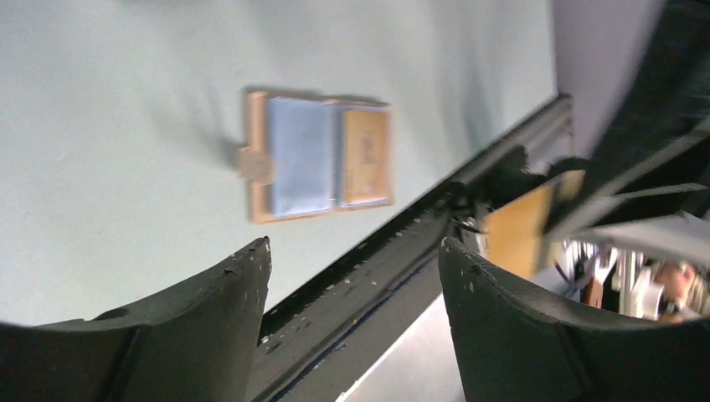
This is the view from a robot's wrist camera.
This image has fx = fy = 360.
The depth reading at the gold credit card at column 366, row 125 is 0.347 metres.
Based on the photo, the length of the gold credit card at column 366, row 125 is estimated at 0.090 metres.
